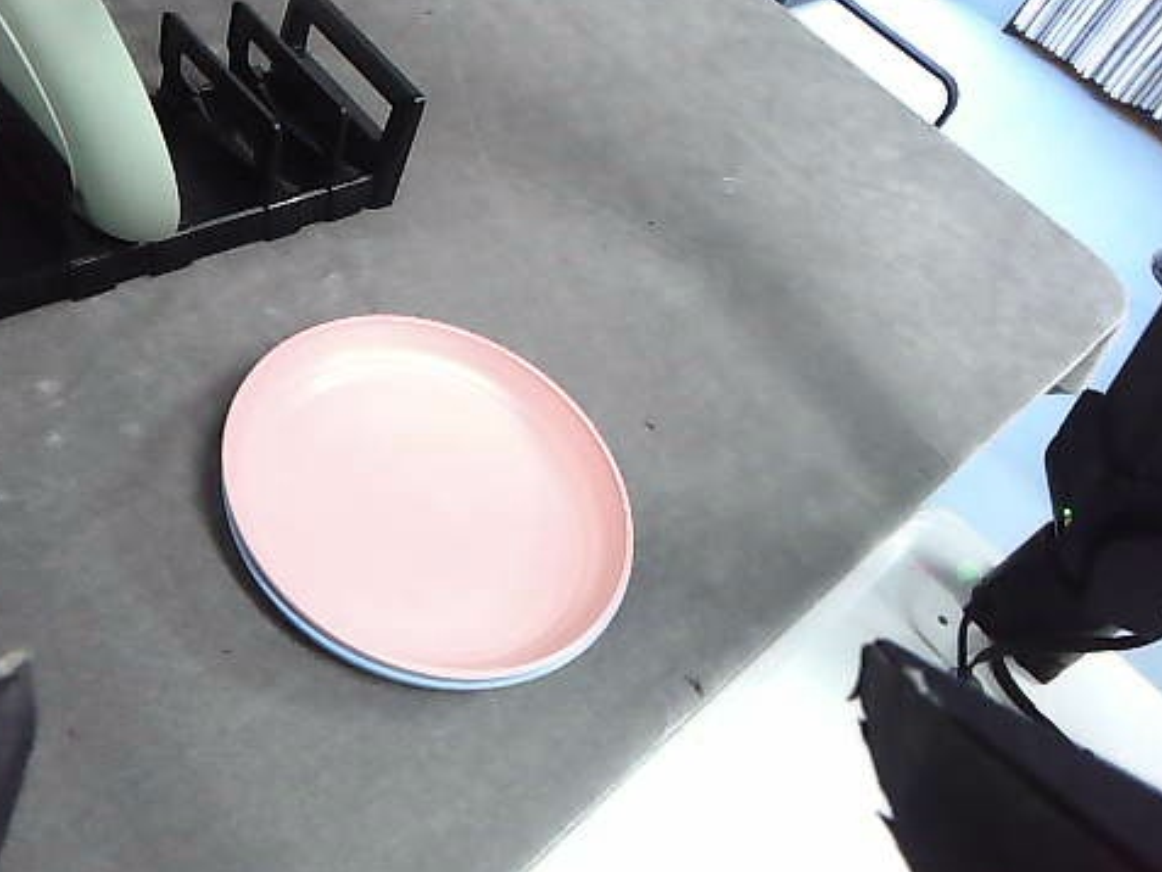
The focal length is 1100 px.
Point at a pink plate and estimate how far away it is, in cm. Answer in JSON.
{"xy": [420, 490], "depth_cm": 54.4}
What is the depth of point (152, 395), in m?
0.540
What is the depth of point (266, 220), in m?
0.627
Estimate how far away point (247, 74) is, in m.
0.681
